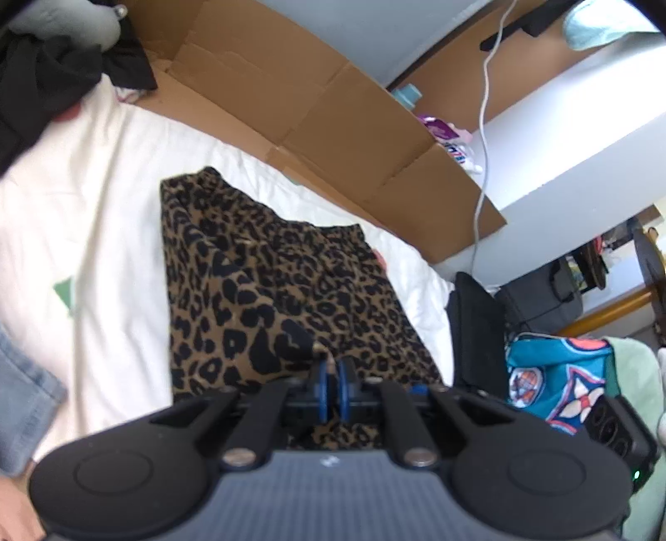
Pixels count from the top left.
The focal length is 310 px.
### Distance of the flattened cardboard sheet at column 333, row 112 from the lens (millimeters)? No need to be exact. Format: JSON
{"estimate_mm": 469}

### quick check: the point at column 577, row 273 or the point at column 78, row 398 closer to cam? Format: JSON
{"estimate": "point at column 78, row 398"}

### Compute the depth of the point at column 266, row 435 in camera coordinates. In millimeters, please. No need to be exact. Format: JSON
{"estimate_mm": 68}

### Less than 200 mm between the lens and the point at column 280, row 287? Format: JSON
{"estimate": false}

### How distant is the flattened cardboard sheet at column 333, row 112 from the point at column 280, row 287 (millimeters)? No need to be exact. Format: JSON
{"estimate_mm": 334}

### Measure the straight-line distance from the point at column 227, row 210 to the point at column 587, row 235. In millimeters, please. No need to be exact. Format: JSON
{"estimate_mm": 737}

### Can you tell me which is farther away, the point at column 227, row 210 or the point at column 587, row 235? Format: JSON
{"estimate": "point at column 587, row 235"}

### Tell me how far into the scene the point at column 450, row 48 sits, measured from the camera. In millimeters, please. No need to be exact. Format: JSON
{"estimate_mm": 504}

